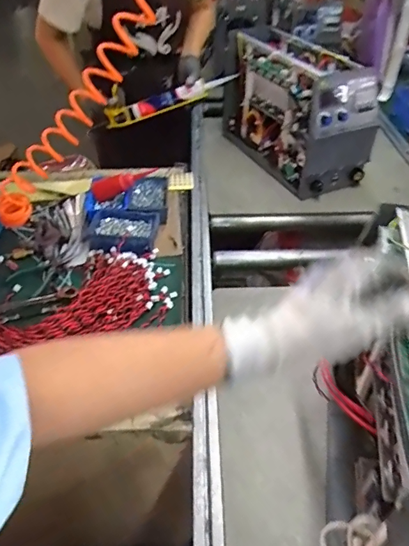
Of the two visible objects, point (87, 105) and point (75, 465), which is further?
point (87, 105)

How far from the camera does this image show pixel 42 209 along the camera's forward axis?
3.703 ft

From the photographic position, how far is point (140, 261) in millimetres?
911

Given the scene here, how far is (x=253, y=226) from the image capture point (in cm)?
118.0

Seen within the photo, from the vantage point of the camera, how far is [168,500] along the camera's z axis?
0.953 m

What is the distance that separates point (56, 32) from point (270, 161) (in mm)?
903

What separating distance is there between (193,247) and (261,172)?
0.546m

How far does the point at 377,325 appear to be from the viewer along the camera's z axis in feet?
1.064

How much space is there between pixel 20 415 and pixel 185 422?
1.397 ft

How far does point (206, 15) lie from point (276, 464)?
141.6cm

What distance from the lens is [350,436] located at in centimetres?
69.2

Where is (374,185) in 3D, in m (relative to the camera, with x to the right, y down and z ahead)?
(0.471, -0.244, 1.195)

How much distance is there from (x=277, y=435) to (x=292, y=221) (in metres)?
0.672

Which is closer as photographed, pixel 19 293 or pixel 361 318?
pixel 361 318

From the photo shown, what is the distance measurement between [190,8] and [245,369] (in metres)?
1.444

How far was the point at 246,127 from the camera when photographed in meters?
1.447

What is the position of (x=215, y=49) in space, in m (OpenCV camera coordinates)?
(0.046, -0.971, 1.869)

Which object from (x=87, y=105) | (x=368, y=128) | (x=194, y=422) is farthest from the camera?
(x=87, y=105)

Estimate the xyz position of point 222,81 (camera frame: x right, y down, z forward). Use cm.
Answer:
(5.9, -61.9, 139.1)

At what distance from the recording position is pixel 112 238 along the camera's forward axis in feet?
3.120

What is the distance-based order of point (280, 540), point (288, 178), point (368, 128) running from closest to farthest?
point (280, 540) → point (368, 128) → point (288, 178)

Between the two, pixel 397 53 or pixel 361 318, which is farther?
pixel 397 53

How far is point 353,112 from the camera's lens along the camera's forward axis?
1073 millimetres
